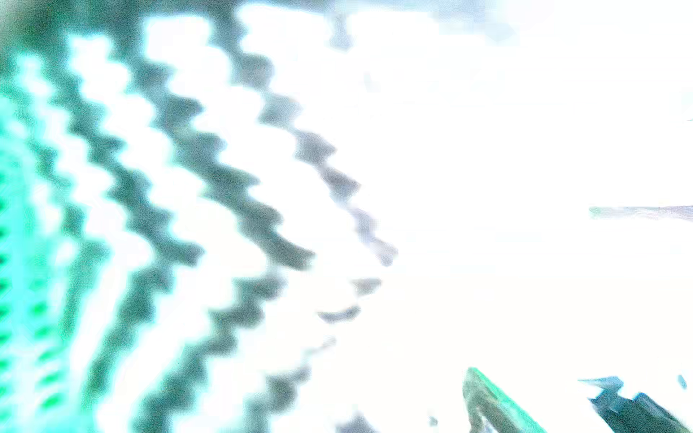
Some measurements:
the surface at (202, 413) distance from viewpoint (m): 0.053
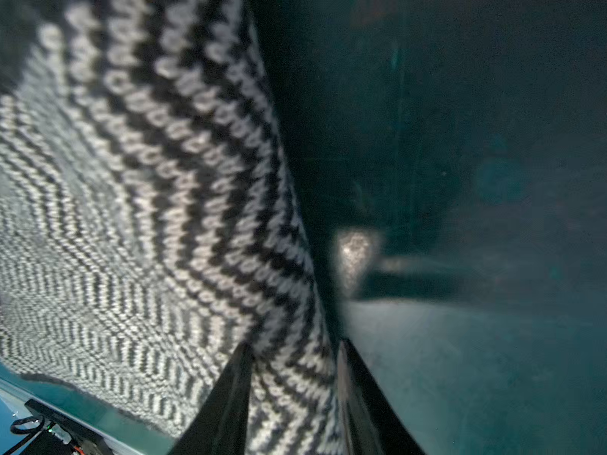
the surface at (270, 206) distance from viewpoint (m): 0.083
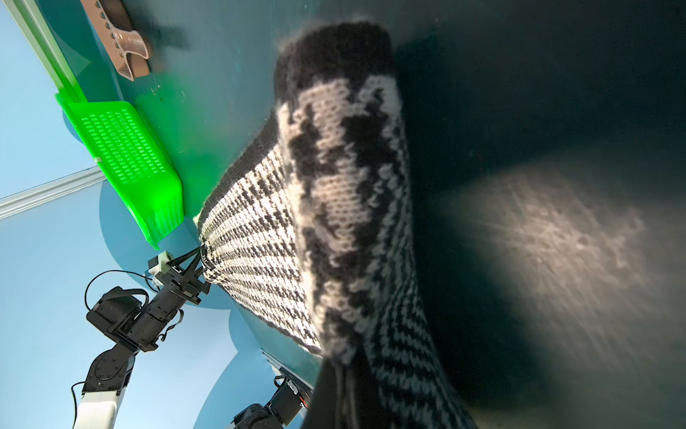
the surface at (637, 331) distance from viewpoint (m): 0.085
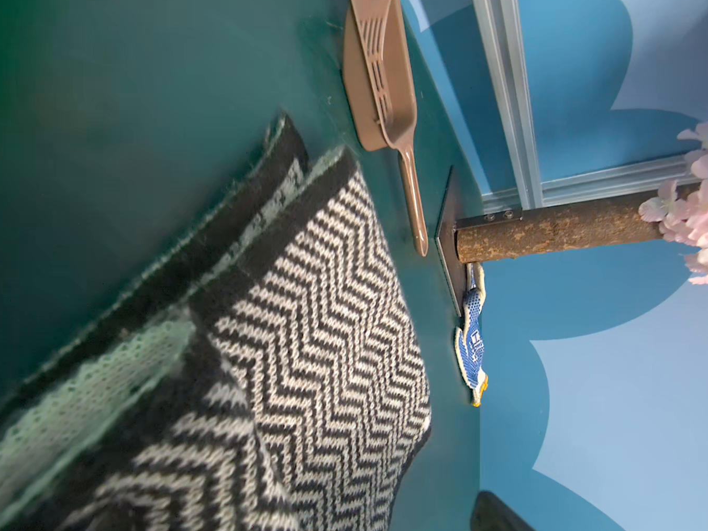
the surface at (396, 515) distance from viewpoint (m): 0.292
